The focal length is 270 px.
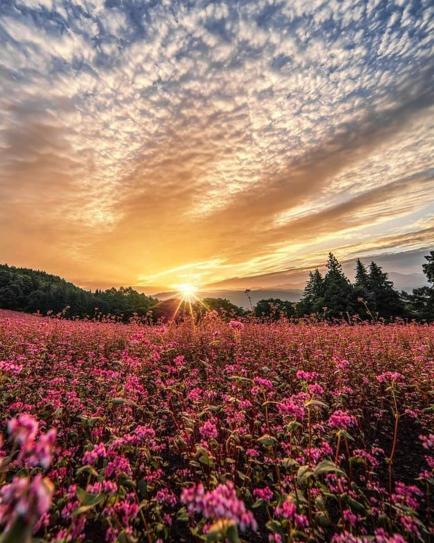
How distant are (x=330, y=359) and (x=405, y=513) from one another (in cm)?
442

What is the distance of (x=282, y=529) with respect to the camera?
2.49 metres

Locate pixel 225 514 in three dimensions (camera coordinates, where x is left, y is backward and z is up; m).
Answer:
(-0.03, -1.61, -1.41)

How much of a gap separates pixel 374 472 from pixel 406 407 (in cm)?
207

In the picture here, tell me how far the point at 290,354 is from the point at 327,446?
4073 millimetres

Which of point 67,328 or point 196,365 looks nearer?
point 196,365

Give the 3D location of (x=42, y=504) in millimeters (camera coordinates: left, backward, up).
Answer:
(745, -1061, -987)

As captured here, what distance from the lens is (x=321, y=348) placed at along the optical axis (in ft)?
26.4

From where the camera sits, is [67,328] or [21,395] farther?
[67,328]

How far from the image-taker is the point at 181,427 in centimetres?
441

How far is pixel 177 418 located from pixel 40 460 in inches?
169

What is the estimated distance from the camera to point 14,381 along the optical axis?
4.85m

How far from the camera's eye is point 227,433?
4.47 metres

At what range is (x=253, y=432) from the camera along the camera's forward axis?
442 centimetres

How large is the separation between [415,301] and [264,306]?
56.4ft

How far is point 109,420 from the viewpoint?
4168 mm

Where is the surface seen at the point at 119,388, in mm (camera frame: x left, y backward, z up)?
(1702, -4427, -2012)

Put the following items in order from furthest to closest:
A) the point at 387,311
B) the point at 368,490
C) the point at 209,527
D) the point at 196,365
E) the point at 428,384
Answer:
the point at 387,311, the point at 196,365, the point at 428,384, the point at 368,490, the point at 209,527

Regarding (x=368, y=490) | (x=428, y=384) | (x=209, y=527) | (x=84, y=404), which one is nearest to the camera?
(x=209, y=527)

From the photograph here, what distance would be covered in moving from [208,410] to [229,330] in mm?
5493

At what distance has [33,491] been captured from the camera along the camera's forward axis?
3.64 feet

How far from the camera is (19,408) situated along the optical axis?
4026 mm

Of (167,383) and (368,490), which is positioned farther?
(167,383)
